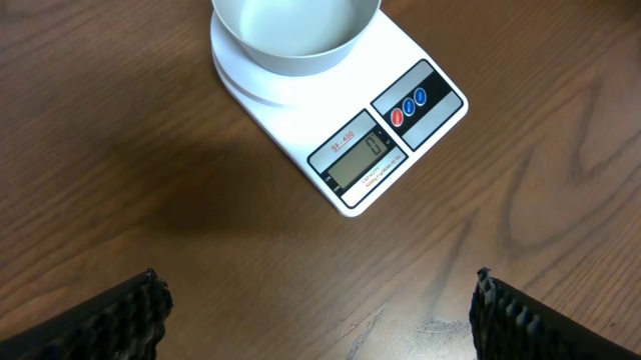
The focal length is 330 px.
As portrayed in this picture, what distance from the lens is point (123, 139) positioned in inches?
11.02

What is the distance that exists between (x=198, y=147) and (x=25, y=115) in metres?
0.15

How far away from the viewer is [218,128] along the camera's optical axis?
285 millimetres

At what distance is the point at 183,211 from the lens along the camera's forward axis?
0.879 ft

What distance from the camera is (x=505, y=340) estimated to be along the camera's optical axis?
3.28 inches

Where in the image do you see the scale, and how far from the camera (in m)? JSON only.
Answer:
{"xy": [345, 114], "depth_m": 0.269}

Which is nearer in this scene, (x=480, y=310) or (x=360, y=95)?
(x=480, y=310)

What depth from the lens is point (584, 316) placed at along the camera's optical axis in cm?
26.3

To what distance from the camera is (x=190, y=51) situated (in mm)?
302

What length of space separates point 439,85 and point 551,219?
152mm

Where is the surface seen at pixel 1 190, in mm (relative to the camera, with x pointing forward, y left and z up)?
(266, 265, -9)

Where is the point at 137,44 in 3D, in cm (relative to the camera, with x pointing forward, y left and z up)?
(30.1, 17.3, 12.7)

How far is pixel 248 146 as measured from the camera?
0.28m

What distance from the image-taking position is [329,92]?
0.27m

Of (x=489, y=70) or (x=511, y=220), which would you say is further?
(x=489, y=70)

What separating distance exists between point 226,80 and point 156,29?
4.07 inches

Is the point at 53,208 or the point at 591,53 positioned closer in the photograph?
the point at 53,208

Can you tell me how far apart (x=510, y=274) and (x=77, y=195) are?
0.36m
